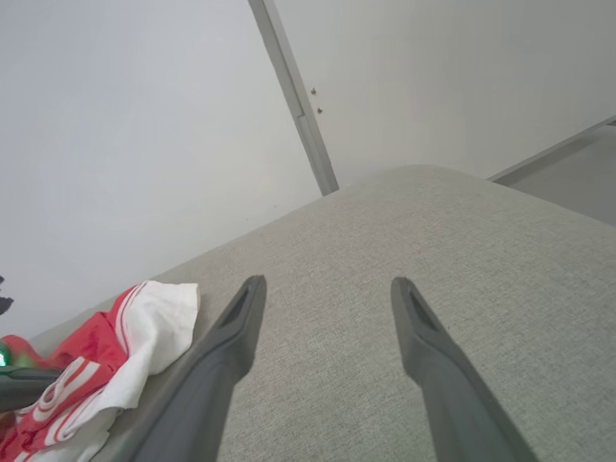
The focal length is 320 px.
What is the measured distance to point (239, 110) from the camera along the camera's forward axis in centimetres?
56.4

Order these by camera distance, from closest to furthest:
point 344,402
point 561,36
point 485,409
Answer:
point 485,409 < point 344,402 < point 561,36

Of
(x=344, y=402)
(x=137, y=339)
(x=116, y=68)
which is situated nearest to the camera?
(x=344, y=402)

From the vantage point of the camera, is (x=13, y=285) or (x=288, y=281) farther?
(x=13, y=285)

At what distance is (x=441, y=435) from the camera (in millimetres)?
67

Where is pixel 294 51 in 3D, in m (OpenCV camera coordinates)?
(-0.025, -0.323, 0.566)

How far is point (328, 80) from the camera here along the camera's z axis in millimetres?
603

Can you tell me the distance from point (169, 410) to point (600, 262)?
0.898ft

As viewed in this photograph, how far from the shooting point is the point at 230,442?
0.205m

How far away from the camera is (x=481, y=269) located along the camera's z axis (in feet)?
0.792

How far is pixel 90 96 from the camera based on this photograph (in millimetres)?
493

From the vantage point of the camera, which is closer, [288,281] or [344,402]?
[344,402]

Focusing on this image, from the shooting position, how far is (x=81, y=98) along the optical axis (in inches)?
19.29

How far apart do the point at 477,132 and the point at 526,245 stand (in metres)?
0.613

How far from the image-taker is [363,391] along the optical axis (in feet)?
0.655

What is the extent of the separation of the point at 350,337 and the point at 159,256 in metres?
0.507

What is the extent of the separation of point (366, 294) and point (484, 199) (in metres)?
0.161

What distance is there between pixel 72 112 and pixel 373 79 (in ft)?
1.730

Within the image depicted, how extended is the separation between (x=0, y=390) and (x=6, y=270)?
426mm

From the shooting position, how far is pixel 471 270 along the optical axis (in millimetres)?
244

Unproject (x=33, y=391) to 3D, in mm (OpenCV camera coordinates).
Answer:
(-219, 128, 253)

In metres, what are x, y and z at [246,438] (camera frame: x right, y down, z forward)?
(-0.040, 0.134, 0.204)

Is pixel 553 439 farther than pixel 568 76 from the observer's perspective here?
No
